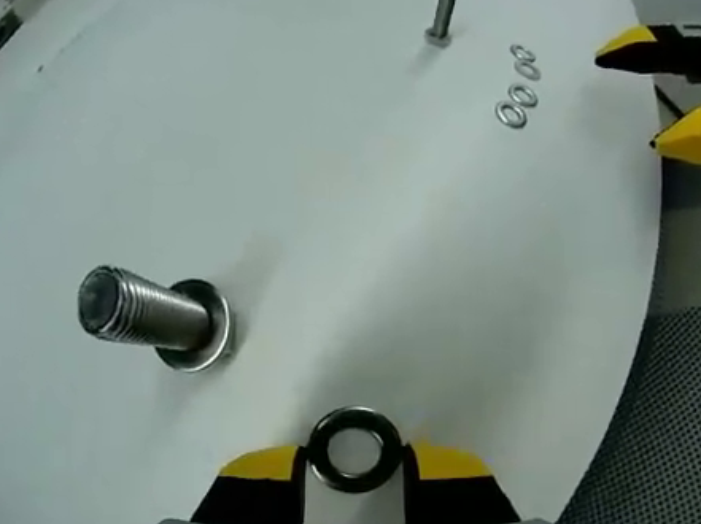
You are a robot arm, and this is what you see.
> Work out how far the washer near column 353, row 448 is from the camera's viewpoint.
118 mm
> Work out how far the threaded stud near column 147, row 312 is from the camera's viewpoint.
79 mm
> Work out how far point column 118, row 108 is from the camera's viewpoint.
175 mm
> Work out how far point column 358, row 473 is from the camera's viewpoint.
115 mm
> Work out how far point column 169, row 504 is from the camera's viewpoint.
108 mm
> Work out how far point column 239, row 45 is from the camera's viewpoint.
186 mm
